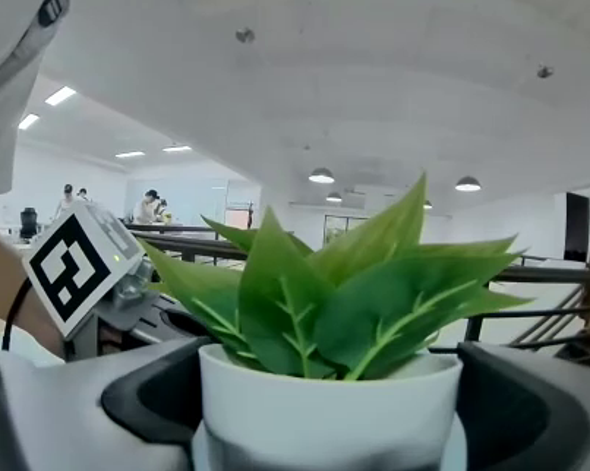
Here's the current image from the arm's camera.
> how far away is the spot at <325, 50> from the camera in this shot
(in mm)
That's 2570 millimeters.
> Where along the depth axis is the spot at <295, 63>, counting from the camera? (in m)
2.939 meters, roughly.
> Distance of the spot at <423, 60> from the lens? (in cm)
It's roughly 226.6 centimeters from the lens.
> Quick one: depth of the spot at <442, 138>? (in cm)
That's 389.4 centimeters.
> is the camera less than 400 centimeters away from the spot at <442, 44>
Yes.
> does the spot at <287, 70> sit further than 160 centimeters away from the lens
Yes.
